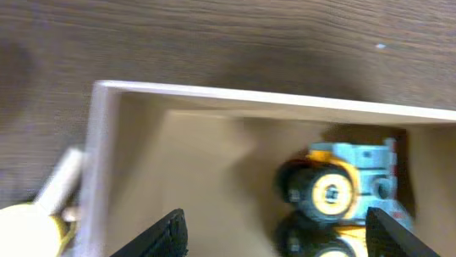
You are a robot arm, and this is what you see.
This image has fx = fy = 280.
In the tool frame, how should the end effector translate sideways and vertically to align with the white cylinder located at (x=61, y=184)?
left by 5.9 inches, then down by 2.0 inches

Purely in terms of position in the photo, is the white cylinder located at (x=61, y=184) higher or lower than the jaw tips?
higher

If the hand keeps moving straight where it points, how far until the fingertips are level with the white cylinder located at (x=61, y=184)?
3.5 inches

